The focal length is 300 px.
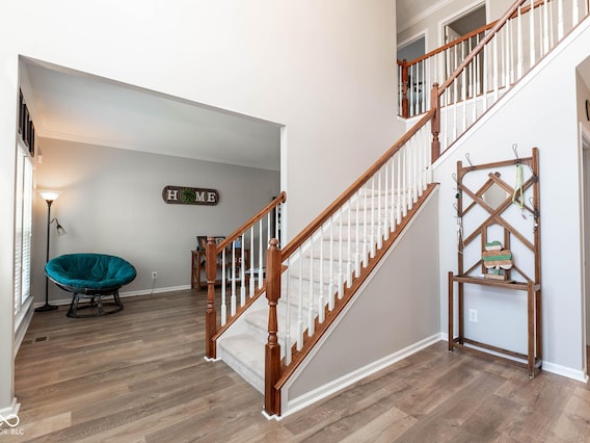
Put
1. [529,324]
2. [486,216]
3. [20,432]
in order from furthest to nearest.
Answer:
[486,216] → [529,324] → [20,432]

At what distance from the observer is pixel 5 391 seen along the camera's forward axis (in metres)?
1.99

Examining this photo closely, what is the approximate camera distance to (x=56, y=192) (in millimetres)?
4708

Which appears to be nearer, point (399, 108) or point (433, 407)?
point (433, 407)

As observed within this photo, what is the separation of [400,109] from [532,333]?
3638mm

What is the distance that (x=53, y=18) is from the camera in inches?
85.4

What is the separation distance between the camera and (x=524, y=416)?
1.87 meters

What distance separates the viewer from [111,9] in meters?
2.38

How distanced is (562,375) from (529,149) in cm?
191

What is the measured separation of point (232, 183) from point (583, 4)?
6.20 meters

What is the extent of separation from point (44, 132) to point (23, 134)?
1.70 metres

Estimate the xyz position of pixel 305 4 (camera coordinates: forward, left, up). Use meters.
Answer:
(3.51, -0.13, 2.50)

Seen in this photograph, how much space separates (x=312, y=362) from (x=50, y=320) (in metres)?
3.78

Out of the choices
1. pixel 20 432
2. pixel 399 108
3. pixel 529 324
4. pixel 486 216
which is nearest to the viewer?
pixel 20 432

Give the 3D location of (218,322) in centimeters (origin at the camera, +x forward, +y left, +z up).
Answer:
(329, 81, -108)

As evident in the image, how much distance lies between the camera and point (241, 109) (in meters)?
2.98

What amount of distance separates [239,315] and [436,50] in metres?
4.61

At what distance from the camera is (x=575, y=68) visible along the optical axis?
241 cm

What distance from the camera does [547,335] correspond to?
2.48 metres

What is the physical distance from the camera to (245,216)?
689 cm

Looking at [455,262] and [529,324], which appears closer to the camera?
[529,324]

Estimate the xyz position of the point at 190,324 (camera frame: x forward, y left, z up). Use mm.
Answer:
(3815, 1279, -1275)

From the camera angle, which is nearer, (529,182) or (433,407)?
(433,407)
